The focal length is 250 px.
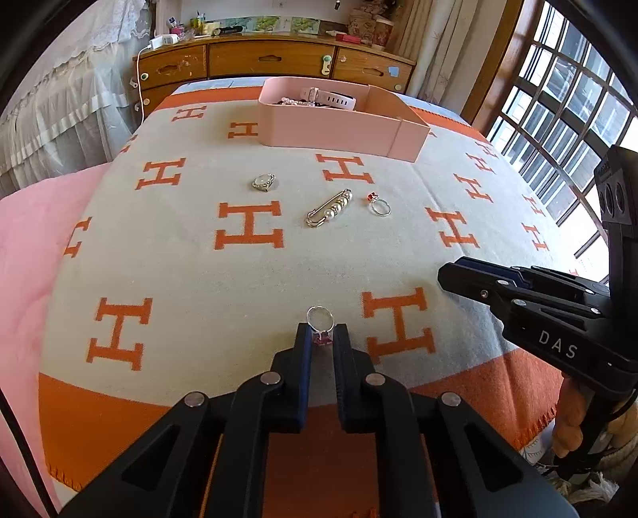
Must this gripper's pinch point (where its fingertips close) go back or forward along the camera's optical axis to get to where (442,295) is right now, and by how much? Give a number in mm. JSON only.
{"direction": "forward", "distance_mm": 25}

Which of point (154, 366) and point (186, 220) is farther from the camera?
point (186, 220)

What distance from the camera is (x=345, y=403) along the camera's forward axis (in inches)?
2.77

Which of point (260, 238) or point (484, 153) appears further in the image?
point (484, 153)

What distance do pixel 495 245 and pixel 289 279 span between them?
202mm

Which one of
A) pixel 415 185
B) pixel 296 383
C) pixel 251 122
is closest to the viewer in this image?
pixel 296 383

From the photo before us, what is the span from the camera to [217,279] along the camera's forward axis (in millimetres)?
137

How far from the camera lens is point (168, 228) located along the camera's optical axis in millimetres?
151

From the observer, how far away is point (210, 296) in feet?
0.431

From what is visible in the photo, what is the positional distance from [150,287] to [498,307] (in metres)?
0.201

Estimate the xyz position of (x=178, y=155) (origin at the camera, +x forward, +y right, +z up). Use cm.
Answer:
(19.7, -13.9, 11.5)

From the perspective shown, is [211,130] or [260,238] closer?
[260,238]

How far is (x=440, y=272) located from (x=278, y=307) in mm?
107

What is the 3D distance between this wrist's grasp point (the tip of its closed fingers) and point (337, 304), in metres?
0.022

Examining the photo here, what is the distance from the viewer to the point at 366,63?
70.4 centimetres

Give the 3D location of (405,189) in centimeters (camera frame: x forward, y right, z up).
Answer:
(21.2, 8.3, 7.6)

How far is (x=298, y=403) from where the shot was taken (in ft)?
0.227

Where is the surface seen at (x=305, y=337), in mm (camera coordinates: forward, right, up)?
(106, -5, -30)

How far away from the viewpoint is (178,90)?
12.54 inches

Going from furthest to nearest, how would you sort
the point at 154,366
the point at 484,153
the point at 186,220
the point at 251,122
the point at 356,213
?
the point at 484,153, the point at 251,122, the point at 356,213, the point at 186,220, the point at 154,366

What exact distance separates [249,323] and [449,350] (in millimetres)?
123

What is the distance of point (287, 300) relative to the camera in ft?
0.452

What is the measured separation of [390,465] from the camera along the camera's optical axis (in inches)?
1.67

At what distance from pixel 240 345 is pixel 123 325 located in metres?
0.077

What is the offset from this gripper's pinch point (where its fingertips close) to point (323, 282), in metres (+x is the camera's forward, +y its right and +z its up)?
(0.017, 0.004, 0.028)

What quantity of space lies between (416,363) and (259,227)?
0.133 metres

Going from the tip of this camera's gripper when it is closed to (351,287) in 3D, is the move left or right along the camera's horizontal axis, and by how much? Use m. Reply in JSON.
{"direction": "right", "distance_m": 0.021}
